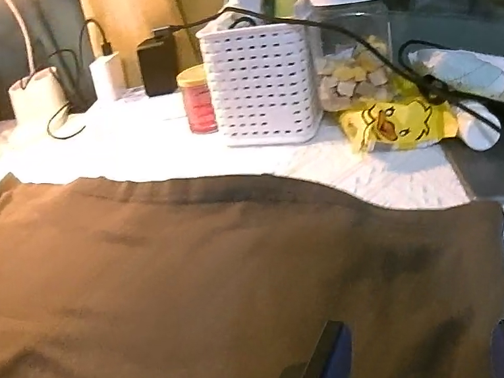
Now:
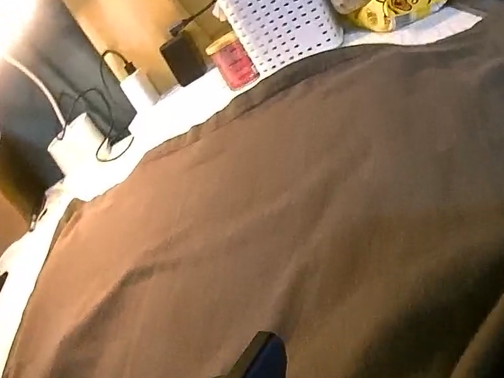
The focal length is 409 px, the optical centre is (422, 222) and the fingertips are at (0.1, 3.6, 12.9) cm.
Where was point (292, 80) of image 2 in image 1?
[232, 196]
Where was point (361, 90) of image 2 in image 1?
[291, 264]
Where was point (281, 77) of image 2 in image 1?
[223, 185]
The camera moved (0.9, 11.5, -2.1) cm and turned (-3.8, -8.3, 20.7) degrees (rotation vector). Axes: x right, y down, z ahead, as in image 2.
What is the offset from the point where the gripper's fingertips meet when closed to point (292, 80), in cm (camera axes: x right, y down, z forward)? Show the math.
Match in image 1: (232, 196)
Lens distortion: too large to triangulate
Depth by eye ~ 30.7 cm
Right of the camera ~ -10.6 cm
Down from the camera ~ -11.6 cm
Offset = (right, down, depth) - fingertips = (-10.6, -11.6, 30.7) - (0.1, 3.6, 12.9) = (-10.7, -15.2, 17.8) cm
If I closed now, would that point be between the fingertips? no
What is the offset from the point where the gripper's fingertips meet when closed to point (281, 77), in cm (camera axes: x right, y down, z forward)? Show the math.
Match in image 1: (223, 185)
Lens distortion: too large to triangulate
Depth by eye ~ 31.0 cm
Right of the camera ~ -11.7 cm
Down from the camera ~ -12.1 cm
Offset = (right, down, depth) - fingertips = (-11.7, -12.1, 31.0) - (0.1, 3.6, 12.9) = (-11.8, -15.7, 18.1) cm
If I closed now, would that point be between the fingertips? no
